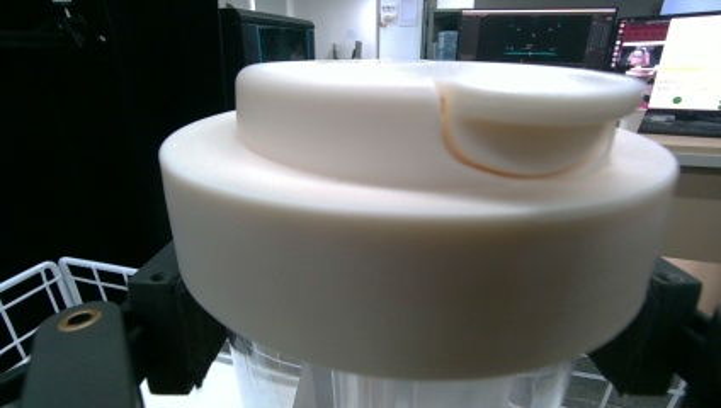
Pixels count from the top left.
The surface at (698, 237) appears at a camera distance of 1.26 m.
Relative to the camera, the surface at (699, 199) sits at a depth of 1.21 m.
From where the picture was taken, the surface at (699, 208) is about 1.22 m away.
The vector from the surface at (699, 199) to the surface at (699, 208) has a length of 0.03 m.
